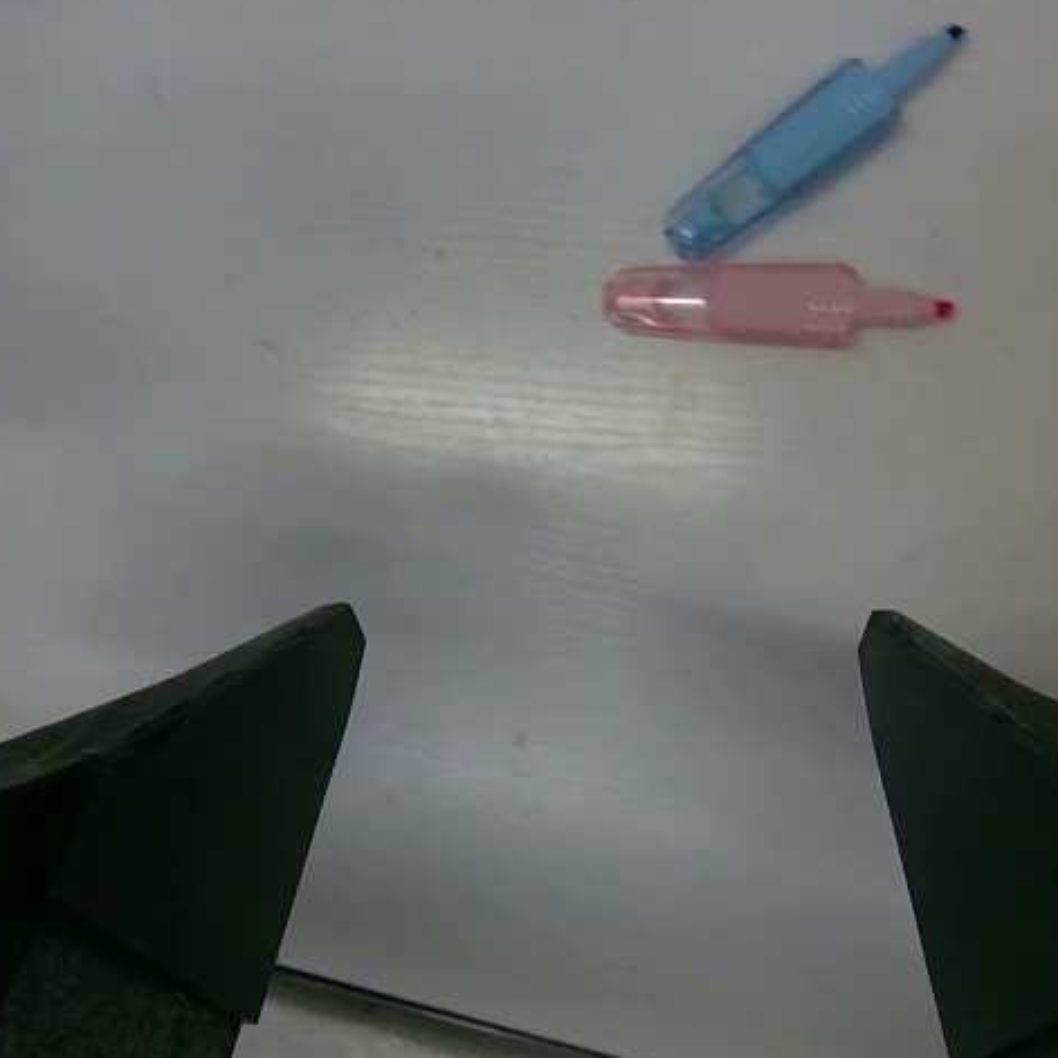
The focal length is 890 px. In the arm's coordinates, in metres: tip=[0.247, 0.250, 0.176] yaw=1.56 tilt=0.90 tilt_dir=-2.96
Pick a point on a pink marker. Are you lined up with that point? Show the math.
Pink marker: at (722, 302)
Spot straight below the gripper: (732, 576)
Gap right in the picture ≈ -0.002 m
Gap up in the picture ≈ 0.092 m
Picture right, in the arm's axes = (cos(yaw), sin(yaw)) = (cos(1.56), sin(1.56)) = (0.011, 1.000)
Picture up, in the arm's axes = (-sin(yaw), cos(yaw)) = (-1.000, 0.011)
Move = gap right × picture right + gap up × picture up = -0.002 × (0.011, 1.000) + 0.092 × (-1.000, 0.011) = (-0.092, -0.001) m
Target = tip + move = (0.247, 0.250) + (-0.092, -0.001) = (0.155, 0.249) m
Distance to move = √((-0.092)² + (-0.001)²) = 0.092 m
Lined up (within 0.02 m)? 0.092 ≥ 0.02, so no
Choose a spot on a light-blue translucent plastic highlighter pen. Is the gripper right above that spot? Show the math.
Light-blue translucent plastic highlighter pen: at (847, 111)
Spot straight below the gripper: (732, 576)
Gap right in the picture ≈ 0.039 m
Gap up in the picture ≈ 0.151 m
Picture right, in the arm's axes = (cos(yaw), sin(yaw)) = (cos(1.56), sin(1.56)) = (0.011, 1.000)
Picture up, in the arm's axes = (-sin(yaw), cos(yaw)) = (-1.000, 0.011)
Move = gap right × picture right + gap up × picture up = 0.039 × (0.011, 1.000) + 0.151 × (-1.000, 0.011) = (-0.151, 0.041) m
Target = tip + move = (0.247, 0.250) + (-0.151, 0.041) = (0.096, 0.291) m
Distance to move = √((-0.151)² + 0.041²) = 0.156 m
Lined up (within 0.02 m)? 0.156 ≥ 0.02, so no
